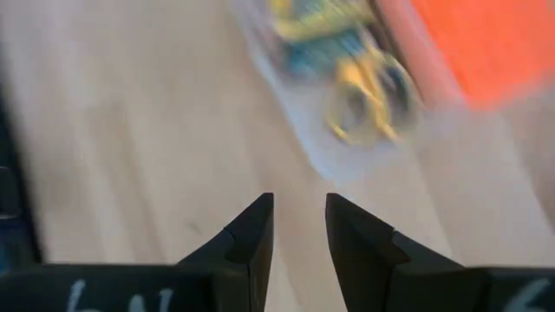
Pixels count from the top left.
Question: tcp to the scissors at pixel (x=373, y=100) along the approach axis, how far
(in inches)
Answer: 6.0 inches

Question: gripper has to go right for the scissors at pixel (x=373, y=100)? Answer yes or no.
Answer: Yes

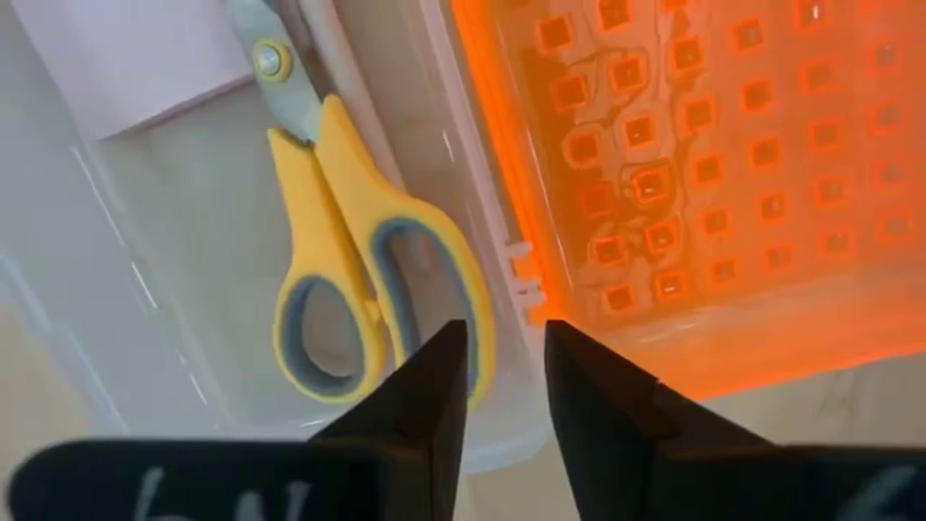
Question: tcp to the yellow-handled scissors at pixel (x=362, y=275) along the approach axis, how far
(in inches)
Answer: 1.5 inches

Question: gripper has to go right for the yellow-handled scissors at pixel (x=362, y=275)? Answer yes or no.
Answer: No

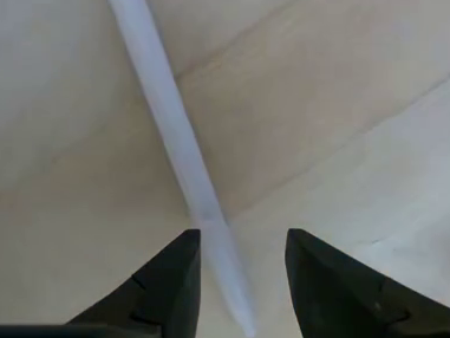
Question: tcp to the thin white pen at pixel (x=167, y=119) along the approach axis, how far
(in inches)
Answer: 0.6 inches

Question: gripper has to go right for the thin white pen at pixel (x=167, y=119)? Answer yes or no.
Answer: No

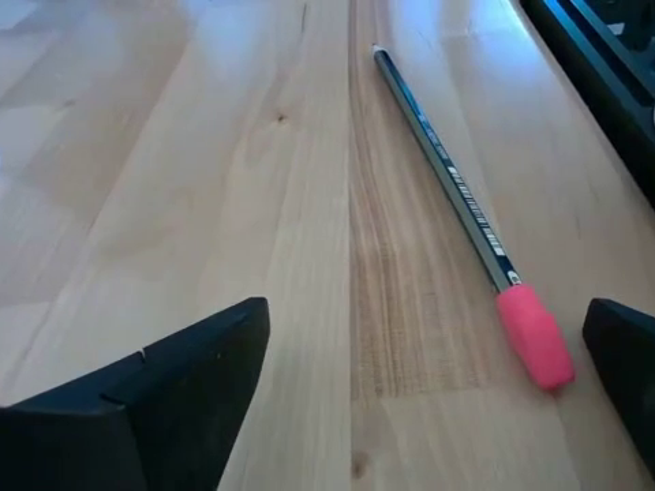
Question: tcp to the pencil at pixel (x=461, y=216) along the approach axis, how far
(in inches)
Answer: 1.4 inches

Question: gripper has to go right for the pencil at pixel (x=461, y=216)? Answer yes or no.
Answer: Yes

